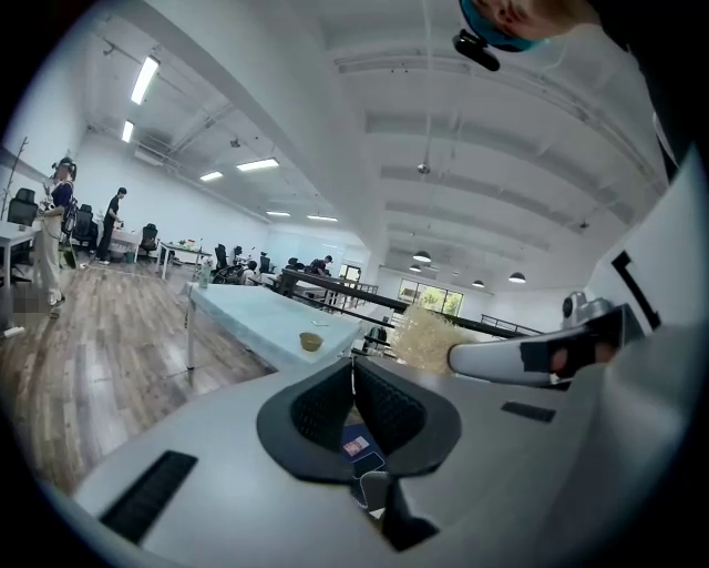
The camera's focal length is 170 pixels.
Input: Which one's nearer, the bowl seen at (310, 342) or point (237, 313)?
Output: Going with the bowl seen at (310, 342).
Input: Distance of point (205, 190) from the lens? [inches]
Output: 155.9 inches.
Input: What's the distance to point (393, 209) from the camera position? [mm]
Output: About 4979 millimetres from the camera.
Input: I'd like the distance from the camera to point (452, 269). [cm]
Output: Somewhere near 636.3 centimetres.
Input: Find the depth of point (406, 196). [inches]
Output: It's roughly 171.0 inches from the lens.
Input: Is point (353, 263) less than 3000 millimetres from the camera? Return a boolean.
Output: False
